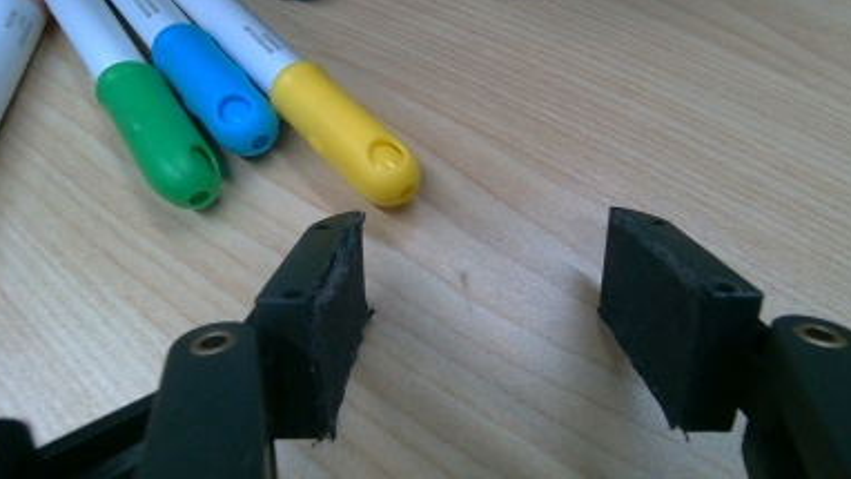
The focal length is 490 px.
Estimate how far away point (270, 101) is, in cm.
12.8
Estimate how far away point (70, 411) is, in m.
0.10
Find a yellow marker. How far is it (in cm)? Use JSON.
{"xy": [348, 137], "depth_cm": 11.5}
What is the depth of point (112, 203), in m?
0.12
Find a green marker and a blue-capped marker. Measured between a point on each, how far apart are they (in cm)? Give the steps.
Green marker: at (174, 157), depth: about 11.3 cm
Blue-capped marker: at (221, 94), depth: about 12.3 cm
Offset across the image: about 1.8 cm
Depth offset = 12.3 - 11.3 = 1.0 cm
Distance = sqrt(offset across the image^2 + depth offset^2) = sqrt(1.8^2 + 1.0^2) = 2.1 cm
